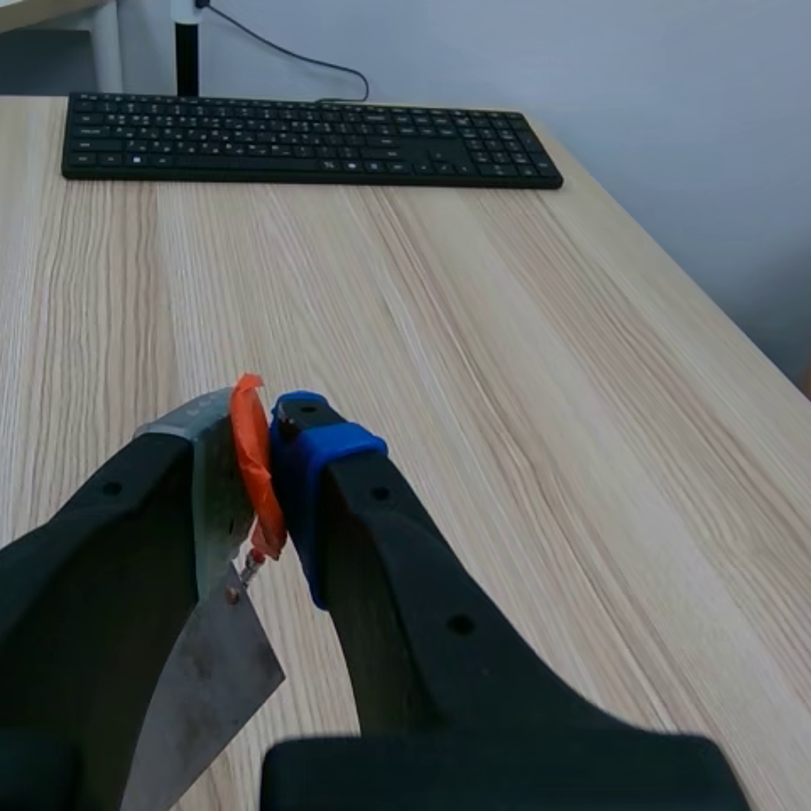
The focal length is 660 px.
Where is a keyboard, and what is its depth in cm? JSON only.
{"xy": [122, 136], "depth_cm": 51.8}
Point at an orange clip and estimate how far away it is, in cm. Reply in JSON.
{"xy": [245, 409], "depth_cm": 11.7}
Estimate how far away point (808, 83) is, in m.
0.552
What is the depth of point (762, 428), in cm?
39.8
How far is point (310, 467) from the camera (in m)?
0.100
